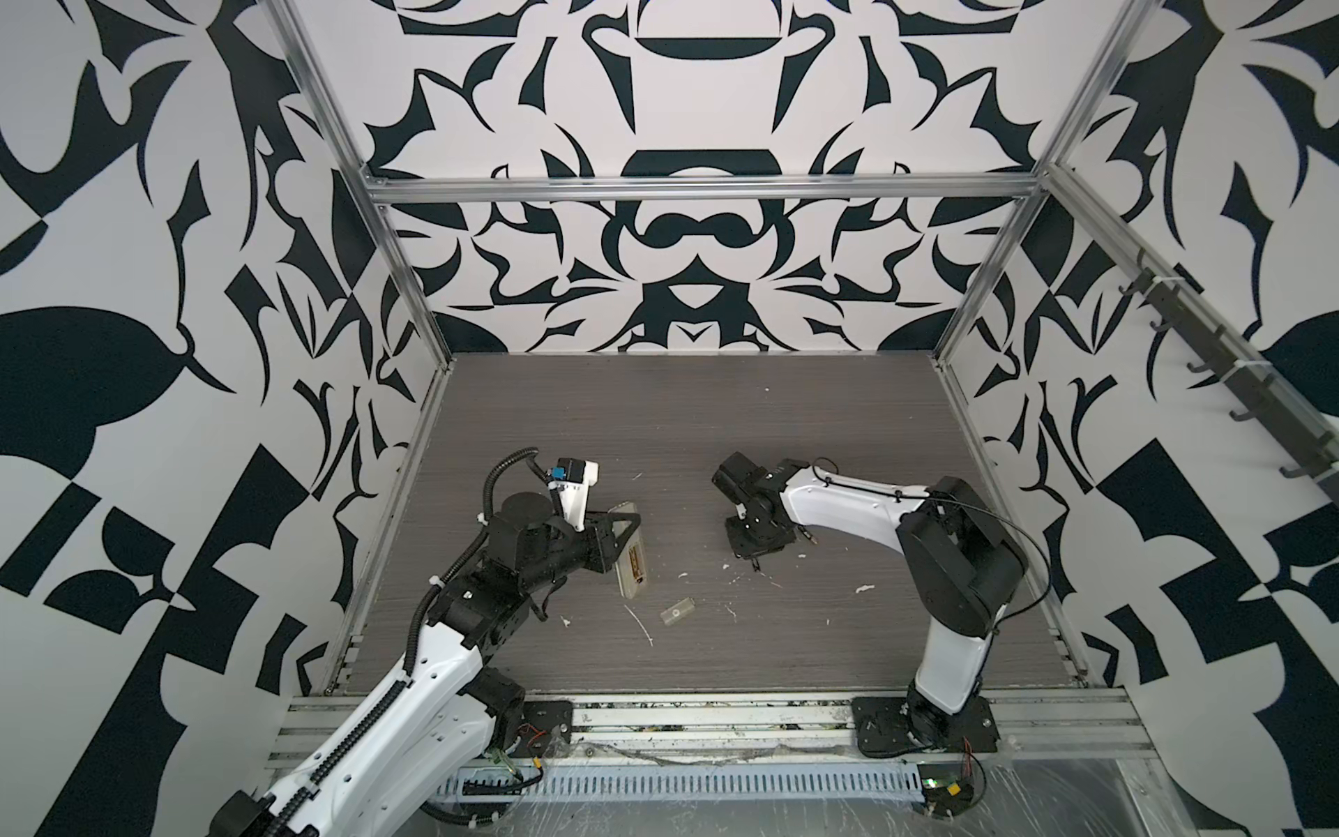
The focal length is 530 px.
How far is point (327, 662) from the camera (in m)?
0.857
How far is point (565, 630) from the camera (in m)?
0.847
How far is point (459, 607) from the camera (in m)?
0.550
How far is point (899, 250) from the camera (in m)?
1.072
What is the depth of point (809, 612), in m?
0.865
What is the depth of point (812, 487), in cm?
63.7
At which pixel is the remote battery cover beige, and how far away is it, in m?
(686, 606), 0.866 m
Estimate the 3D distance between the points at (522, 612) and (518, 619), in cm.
0.9
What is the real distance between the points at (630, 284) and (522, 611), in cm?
73.3
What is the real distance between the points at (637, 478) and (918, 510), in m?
0.589
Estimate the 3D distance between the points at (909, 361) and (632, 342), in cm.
65.0
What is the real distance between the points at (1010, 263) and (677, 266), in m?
0.663
